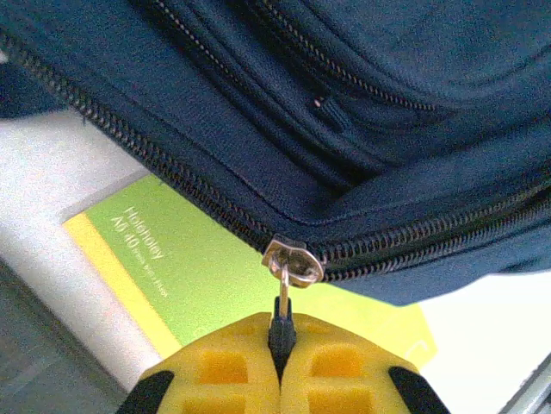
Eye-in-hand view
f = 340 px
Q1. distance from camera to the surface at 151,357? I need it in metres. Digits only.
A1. 0.171

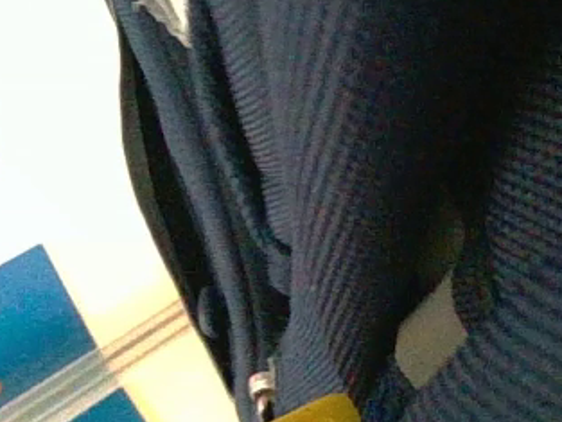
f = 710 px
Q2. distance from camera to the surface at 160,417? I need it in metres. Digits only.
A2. 0.868

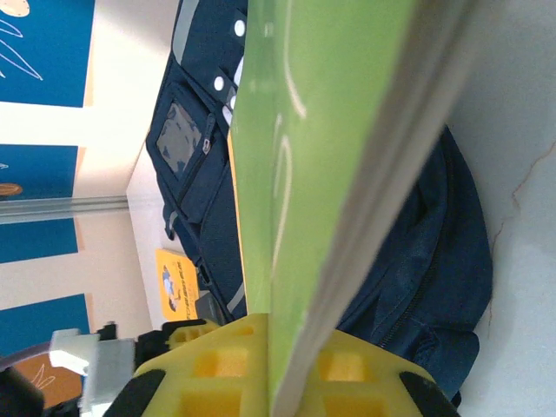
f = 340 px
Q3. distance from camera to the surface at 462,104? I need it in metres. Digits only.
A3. 0.204

